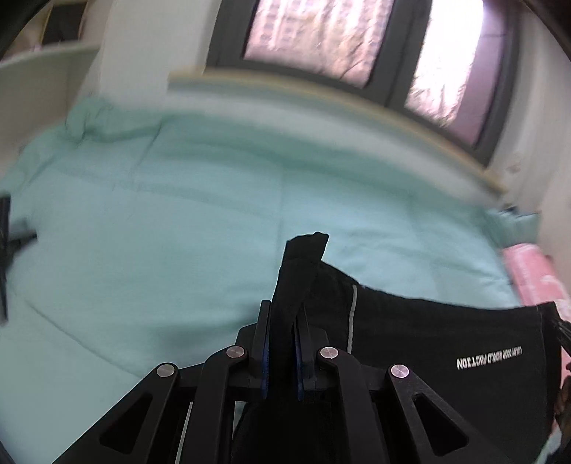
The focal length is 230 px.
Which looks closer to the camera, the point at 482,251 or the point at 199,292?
the point at 199,292

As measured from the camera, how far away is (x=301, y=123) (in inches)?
23.14

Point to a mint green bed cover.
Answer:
[160, 224]

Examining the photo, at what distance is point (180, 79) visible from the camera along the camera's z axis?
0.496 m

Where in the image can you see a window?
(326, 35)

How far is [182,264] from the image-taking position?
252 millimetres

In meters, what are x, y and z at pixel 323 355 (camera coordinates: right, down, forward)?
(0.013, 0.042, 0.068)

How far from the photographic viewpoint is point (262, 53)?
0.559 metres

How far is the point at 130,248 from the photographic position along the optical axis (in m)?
0.244

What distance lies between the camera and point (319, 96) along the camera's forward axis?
1.791ft

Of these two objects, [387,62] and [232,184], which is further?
[387,62]

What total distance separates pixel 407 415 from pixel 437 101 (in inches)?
38.22

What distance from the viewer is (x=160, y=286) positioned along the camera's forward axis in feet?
0.725

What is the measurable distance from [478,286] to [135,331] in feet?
2.161

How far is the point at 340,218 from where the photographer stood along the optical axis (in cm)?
42.3

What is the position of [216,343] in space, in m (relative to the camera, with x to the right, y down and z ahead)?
(-0.067, 0.108, 0.196)

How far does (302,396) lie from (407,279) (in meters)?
0.362

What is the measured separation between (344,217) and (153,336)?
0.376 m

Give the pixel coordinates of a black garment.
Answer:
(419,338)

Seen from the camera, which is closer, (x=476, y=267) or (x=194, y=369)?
(x=194, y=369)
